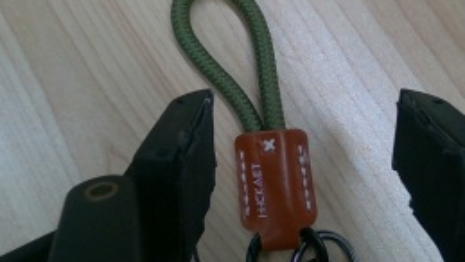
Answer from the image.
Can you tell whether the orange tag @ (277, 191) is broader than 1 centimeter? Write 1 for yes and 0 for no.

1

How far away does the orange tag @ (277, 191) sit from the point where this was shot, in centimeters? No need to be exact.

13 centimeters.

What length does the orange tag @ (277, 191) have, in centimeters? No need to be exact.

4 centimeters.

